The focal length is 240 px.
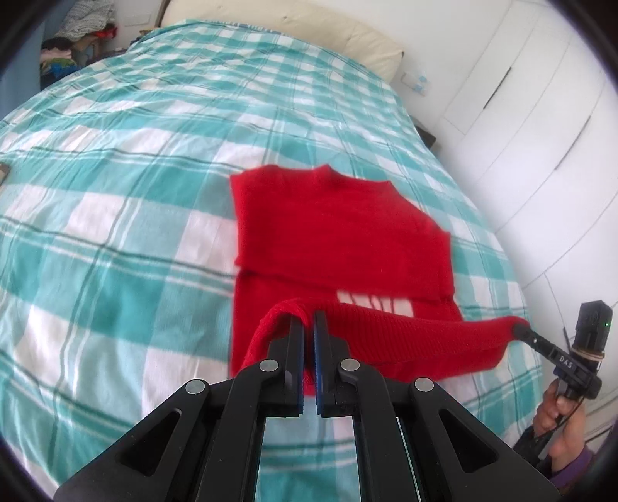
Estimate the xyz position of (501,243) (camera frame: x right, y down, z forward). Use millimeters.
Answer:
(1151, -78, 1058)

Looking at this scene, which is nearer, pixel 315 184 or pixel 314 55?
pixel 315 184

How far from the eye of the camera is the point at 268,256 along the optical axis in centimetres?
26.6

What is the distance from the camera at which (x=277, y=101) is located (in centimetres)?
62.5

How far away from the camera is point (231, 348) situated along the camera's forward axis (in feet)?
0.666

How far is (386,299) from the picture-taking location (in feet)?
0.961

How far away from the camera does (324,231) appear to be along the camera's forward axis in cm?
31.4

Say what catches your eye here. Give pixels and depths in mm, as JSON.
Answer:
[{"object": "teal-and-white checked bedspread", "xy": [116, 193], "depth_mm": 233}, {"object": "red knit sweater", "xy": [340, 235], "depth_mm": 319}]

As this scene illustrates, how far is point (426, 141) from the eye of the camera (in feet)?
4.755

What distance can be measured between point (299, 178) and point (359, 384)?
342 millimetres

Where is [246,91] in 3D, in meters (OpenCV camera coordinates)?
(-0.184, -0.507, 0.589)

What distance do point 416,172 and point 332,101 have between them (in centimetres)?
46.9

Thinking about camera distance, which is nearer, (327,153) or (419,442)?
(419,442)

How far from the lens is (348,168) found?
0.444 m

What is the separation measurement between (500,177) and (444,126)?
31.24 inches

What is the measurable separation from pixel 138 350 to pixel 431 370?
0.812ft

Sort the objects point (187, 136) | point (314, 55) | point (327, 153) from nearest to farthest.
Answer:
point (187, 136), point (327, 153), point (314, 55)

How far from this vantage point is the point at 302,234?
30.0 cm
